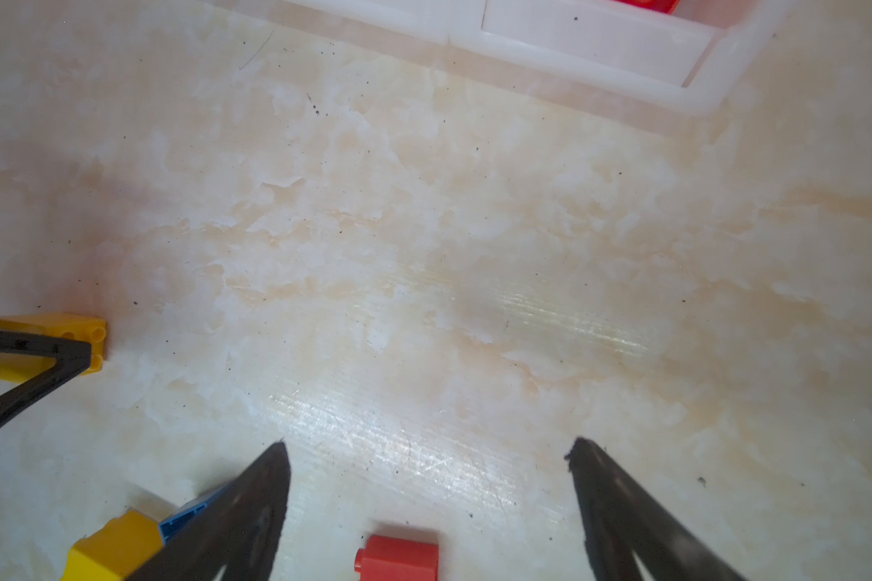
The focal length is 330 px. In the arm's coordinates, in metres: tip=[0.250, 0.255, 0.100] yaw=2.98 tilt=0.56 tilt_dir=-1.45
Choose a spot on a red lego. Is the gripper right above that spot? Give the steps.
Red lego: at (400, 557)
Going straight down, the gripper lands at: (452, 380)
Gap right in the picture ≈ -0.026 m
Gap up in the picture ≈ -0.082 m
Picture right, in the arm's axes = (cos(yaw), sin(yaw)) = (cos(2.98), sin(2.98)) = (-0.987, 0.161)
Picture up, in the arm's axes = (-sin(yaw), cos(yaw)) = (-0.161, -0.987)
Move = gap right * picture right + gap up * picture up = -0.026 * (-0.987, 0.161) + (-0.082) * (-0.161, -0.987) = (0.039, 0.077) m
Target = tip + move = (0.250, 0.255) + (0.039, 0.077) = (0.289, 0.332) m
Distance to move = sqrt(0.039^2 + 0.077^2) = 0.086 m
Lined up (within 0.02 m)? 0.086 >= 0.02, so no
